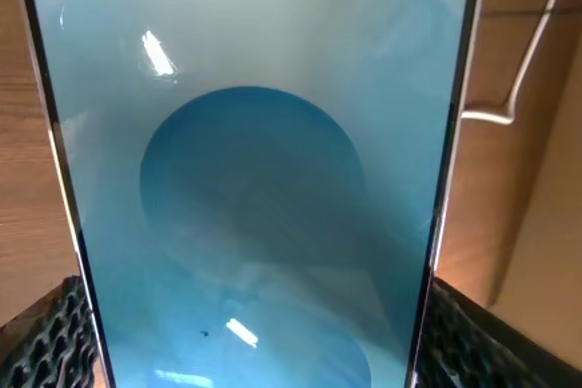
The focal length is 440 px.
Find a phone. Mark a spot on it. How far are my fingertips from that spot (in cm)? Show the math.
Where the fingertips would meet: at (255, 302), depth ≈ 9.5 cm
Phone: at (251, 35), depth ≈ 6.6 cm
Forward = object depth − fingertip depth = 6.6 − 9.5 = -2.9 cm
Right of the fingertips ≈ 0.0 cm
Down from the fingertips ≈ -5.1 cm
Straight-line distance = √(forward² + right² + down²) = √((-2.9)² + 0.0² + (-5.1)²) = 5.9 cm
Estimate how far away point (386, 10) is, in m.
0.065
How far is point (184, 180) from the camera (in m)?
0.075
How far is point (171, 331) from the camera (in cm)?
8.7
